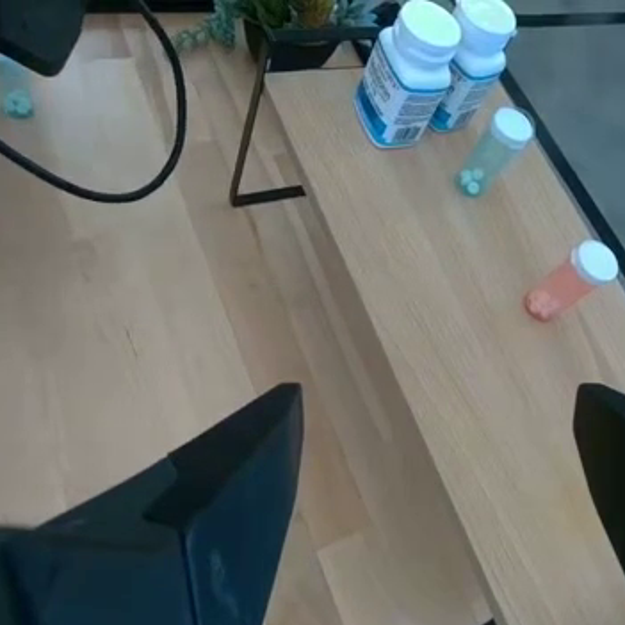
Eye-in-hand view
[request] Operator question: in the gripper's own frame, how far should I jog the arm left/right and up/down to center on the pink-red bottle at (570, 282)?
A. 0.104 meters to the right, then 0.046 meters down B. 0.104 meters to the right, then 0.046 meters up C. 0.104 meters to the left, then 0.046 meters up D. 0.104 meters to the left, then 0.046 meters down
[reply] A.
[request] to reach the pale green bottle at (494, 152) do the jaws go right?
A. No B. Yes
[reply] B.
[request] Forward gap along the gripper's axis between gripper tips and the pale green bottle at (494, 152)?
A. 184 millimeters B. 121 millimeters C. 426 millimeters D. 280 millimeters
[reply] D.
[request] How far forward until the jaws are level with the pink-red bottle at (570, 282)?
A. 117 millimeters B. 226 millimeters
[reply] B.
